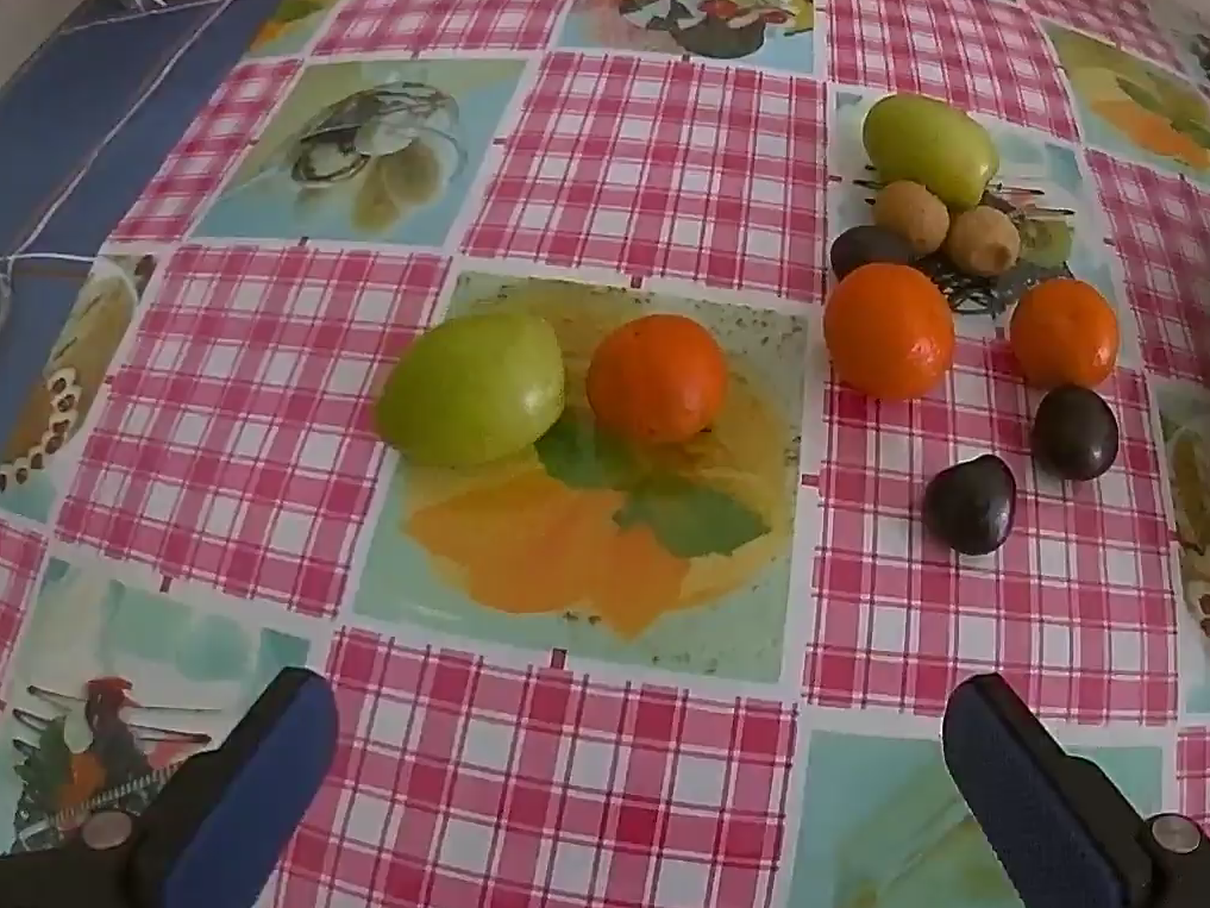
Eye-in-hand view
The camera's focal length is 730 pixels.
Input: What's the distance from my viewpoint to the small orange at pixel column 889, row 318, in inches? Number only.
Output: 7.3
Input: Tell me the width of the green fruit at pixel column 478, row 388 in the real world. Report lengths in inches. Number only.
Output: 2.0
